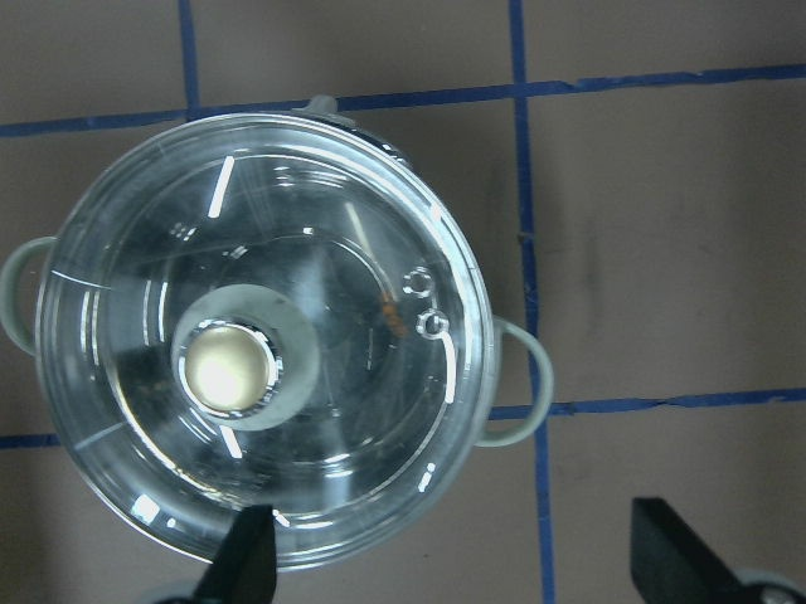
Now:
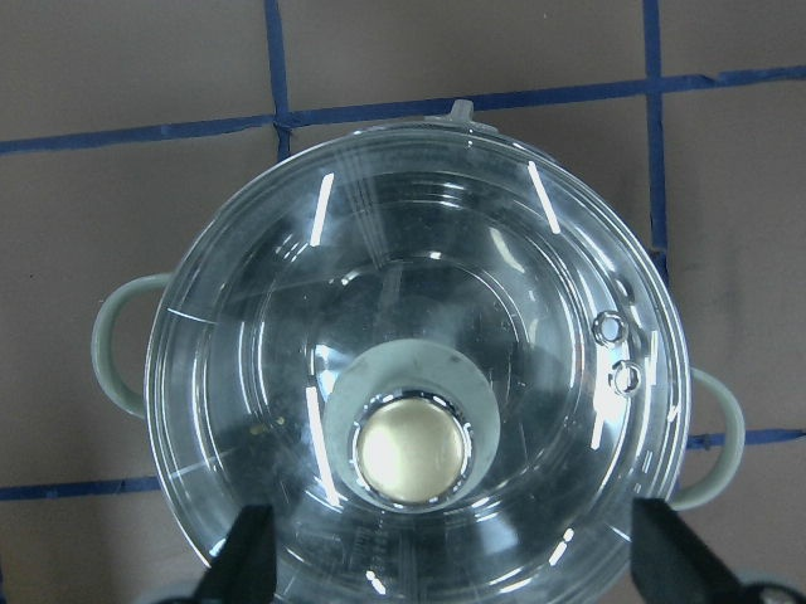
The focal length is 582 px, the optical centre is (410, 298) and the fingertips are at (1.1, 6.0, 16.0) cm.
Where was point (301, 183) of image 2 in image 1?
[171, 159]
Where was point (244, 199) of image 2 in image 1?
[119, 172]
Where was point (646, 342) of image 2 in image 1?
[456, 296]
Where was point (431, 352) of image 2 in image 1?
[261, 295]
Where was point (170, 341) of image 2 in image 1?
[61, 292]
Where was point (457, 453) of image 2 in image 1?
[265, 372]
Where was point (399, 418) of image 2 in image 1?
[218, 341]
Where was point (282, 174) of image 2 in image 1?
[152, 150]
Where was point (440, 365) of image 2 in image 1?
[267, 305]
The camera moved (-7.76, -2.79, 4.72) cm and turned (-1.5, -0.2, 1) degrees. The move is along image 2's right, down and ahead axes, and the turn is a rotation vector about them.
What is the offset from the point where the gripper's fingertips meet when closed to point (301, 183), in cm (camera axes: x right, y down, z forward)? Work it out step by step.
In image 1: (171, 159)
Lens distortion: small
With the camera's turn undone = (171, 159) rotated by (1.5, 0.2, -1) degrees = (169, 147)
Disparity in x = 169 - 301 = -132 px
Pixels from centre = 169 - 410 = -241 px
Depth = (focal length × move right - pixels from centre × move ahead) / disparity = (582 × (-7.76) - (-241) × 4.72) / (-132) = (-4516.32 - (-1137.52)) / (-132) = -3378.8 / (-132) = 25.6 cm
Right of the camera = (x - centre x) × depth / focal length = (301 - 410) × 25.6 / 582 = -4.8 cm
Down from the camera = (y - centre y) × depth / focal length = (183 - 298) × 25.6 / 582 = -5.1 cm
Offset = (right, down, depth) - fingertips = (-4.8, -5.1, 25.6) - (1.1, 6.0, 16.0) = (-5.9, -11.1, 9.6) cm
Between the fingers? no
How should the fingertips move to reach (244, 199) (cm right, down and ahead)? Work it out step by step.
In image 1: (119, 172)
Lens distortion: small
With the camera's turn undone = (119, 172) rotated by (1.5, 0.2, -1) degrees = (118, 161)
Disparity in x = 118 - 244 = -126 px
Pixels from centre = 118 - 410 = -292 px
Depth = (focal length × move right - pixels from centre × move ahead) / disparity = (582 × (-7.76) - (-292) × 4.72) / (-126) = (-4516.32 - (-1378.24)) / (-126) = -3138.08 / (-126) = 24.9 cm
Right of the camera = (x - centre x) × depth / focal length = (244 - 410) × 24.9 / 582 = -7.1 cm
Down from the camera = (y - centre y) × depth / focal length = (199 - 298) × 24.9 / 582 = -4.2 cm
Offset = (right, down, depth) - fingertips = (-7.1, -4.2, 24.9) - (1.1, 6.0, 16.0) = (-8.2, -10.2, 8.9) cm
Between the fingers? no
